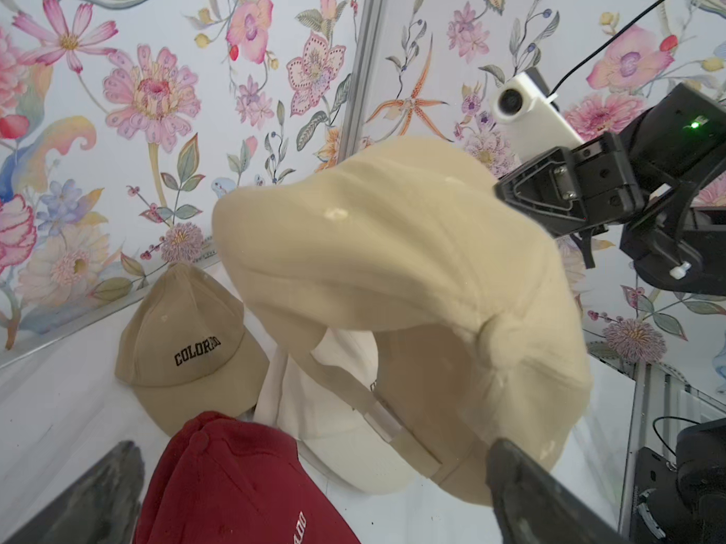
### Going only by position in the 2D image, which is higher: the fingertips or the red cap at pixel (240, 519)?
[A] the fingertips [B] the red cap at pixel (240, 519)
[A] the fingertips

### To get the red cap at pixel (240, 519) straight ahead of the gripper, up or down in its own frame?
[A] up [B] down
[B] down

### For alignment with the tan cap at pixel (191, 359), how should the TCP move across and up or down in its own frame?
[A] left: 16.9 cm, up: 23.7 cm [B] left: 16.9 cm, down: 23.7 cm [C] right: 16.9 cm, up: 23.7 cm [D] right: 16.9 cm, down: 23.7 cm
[B] left: 16.9 cm, down: 23.7 cm

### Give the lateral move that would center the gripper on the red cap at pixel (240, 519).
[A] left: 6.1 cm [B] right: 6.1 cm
[A] left: 6.1 cm

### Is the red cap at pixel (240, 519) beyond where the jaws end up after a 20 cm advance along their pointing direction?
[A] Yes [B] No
[B] No

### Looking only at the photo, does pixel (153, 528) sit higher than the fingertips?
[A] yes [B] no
[B] no

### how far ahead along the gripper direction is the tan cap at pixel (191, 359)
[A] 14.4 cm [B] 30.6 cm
[B] 30.6 cm

